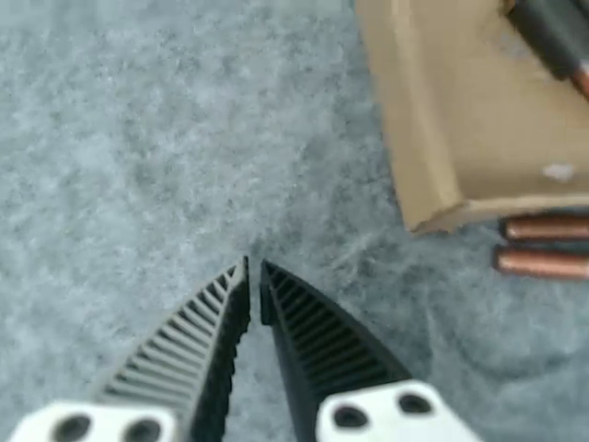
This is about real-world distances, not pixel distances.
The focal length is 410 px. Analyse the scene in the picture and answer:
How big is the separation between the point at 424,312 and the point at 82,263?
5.05 inches

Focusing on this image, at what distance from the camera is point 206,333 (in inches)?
3.86

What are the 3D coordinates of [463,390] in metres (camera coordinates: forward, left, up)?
(0.146, -0.059, -0.059)

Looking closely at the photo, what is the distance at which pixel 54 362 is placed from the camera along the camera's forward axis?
151mm

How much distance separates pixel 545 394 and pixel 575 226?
0.198 feet

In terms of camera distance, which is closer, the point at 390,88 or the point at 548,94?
the point at 390,88

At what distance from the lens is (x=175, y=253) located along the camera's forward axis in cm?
15.7

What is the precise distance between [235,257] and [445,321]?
8.0 centimetres

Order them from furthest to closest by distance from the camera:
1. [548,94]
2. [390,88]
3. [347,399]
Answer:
[548,94] > [390,88] > [347,399]

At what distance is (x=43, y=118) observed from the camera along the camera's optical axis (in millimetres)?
168

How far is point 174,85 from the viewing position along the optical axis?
17.0cm

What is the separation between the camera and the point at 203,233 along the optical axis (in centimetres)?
15.8

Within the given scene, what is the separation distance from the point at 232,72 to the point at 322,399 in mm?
135

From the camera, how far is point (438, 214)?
12.1 cm

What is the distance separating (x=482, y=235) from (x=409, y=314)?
41mm

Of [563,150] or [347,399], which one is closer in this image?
[347,399]

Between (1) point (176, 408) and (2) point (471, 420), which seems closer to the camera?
(1) point (176, 408)

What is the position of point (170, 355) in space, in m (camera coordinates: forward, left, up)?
(0.090, 0.026, -0.029)

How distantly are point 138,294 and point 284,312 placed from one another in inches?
2.87

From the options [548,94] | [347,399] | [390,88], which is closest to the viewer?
[347,399]

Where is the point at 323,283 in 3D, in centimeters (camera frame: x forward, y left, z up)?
(15.4, -1.1, -2.3)

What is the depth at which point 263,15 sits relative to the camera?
176 mm

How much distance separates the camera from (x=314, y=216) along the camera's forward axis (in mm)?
158
